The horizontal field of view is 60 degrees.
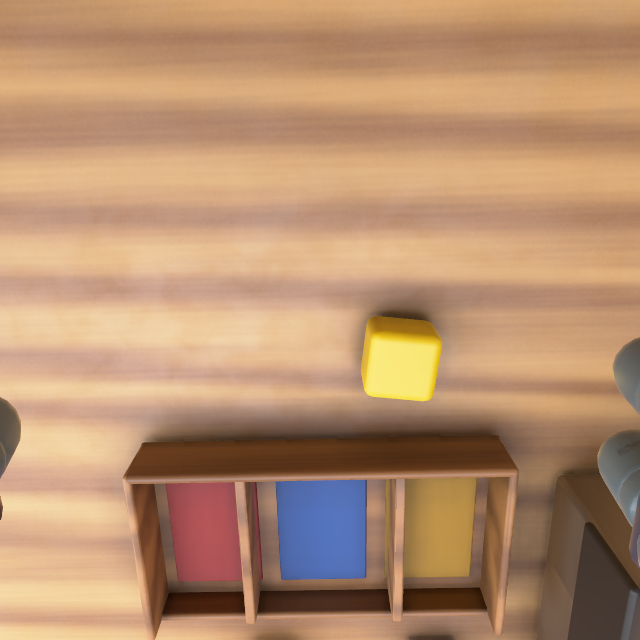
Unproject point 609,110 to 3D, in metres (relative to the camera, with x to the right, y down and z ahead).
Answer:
(0.161, -0.116, 0.307)

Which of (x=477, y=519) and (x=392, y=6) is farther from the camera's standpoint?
(x=477, y=519)

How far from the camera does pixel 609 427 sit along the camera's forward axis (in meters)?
0.368

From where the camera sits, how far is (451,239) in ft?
1.080

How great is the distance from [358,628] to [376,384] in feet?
0.732

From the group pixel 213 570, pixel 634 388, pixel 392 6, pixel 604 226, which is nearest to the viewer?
pixel 634 388

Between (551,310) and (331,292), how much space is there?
0.449 ft

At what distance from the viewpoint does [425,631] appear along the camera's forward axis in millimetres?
423

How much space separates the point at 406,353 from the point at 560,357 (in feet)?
0.366

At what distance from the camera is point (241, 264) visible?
0.334 metres

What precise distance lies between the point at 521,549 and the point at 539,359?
0.148m

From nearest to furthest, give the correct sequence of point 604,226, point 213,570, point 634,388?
point 634,388, point 604,226, point 213,570

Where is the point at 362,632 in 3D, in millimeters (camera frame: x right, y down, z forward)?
(33, 239, 423)

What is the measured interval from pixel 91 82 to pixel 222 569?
0.328 m

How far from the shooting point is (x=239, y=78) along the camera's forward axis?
0.302 m

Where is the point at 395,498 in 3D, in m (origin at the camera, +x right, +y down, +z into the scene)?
(0.047, 0.112, 0.347)

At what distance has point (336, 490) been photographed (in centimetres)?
37.7

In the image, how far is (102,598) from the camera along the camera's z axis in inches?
16.28

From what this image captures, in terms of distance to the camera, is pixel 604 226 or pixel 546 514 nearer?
pixel 604 226

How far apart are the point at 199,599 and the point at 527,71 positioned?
40.4 cm

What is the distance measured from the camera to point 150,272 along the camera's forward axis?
336mm

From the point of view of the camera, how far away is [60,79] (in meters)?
0.302

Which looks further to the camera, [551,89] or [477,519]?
[477,519]
